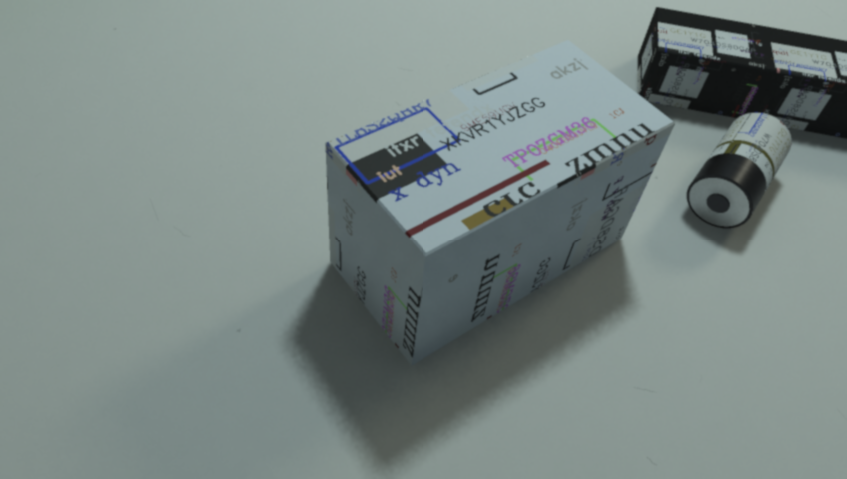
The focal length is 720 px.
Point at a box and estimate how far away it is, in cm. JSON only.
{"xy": [486, 193], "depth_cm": 26.8}
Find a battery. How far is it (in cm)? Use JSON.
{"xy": [739, 170], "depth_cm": 35.4}
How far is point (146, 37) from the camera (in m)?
0.435
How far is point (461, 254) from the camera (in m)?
0.264
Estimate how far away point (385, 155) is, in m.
0.276
